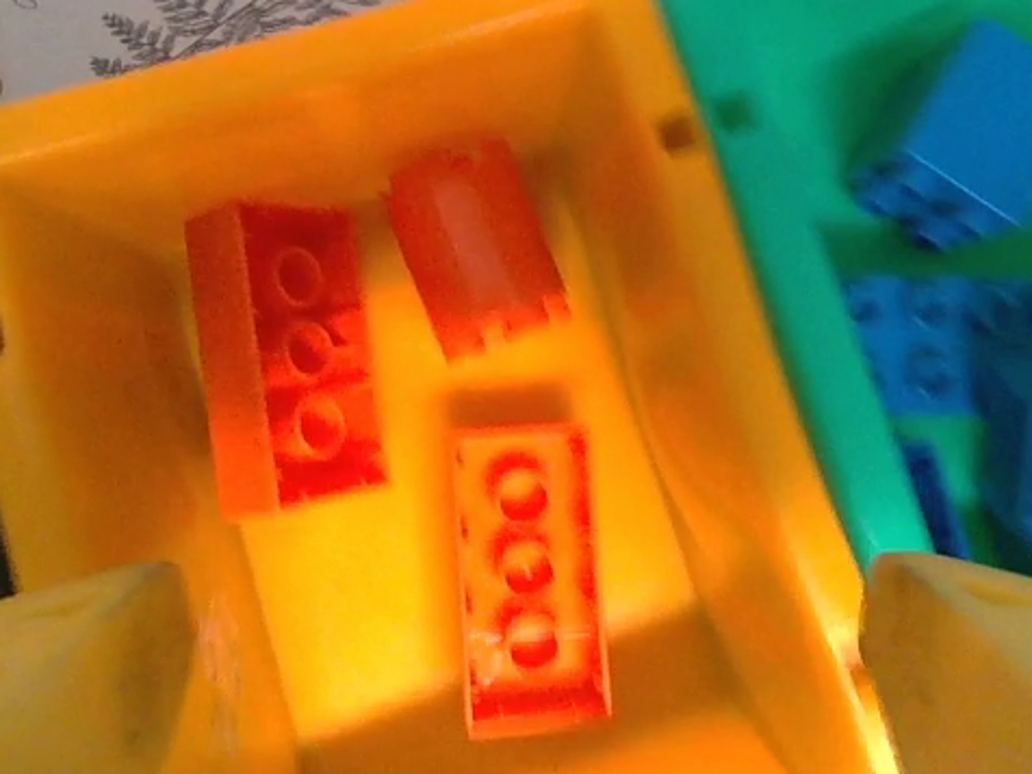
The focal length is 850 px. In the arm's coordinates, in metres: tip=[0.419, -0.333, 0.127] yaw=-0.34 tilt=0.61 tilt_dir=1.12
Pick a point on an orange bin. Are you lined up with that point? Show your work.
Orange bin: at (720, 395)
Spot straight below the gripper: (493, 507)
Gap right in the picture: about 0.035 m
Gap up in the picture: about 0.022 m
Picture right, in the arm's axes = (cos(yaw), sin(yaw)) = (cos(-0.34), sin(-0.34)) = (0.943, -0.333)
Picture up, in the arm's axes = (-sin(yaw), cos(yaw)) = (0.333, 0.943)
Move = gap right * picture right + gap up * picture up = 0.035 * (0.943, -0.333) + 0.022 * (0.333, 0.943) = (0.040, 0.009) m
Goal = tip + move = (0.419, -0.333) + (0.040, 0.009) = (0.459, -0.324) m
Distance to move = sqrt(0.040^2 + 0.009^2) = 0.041 m
Lined up (within 0.02 m)? 0.041 >= 0.02, so no
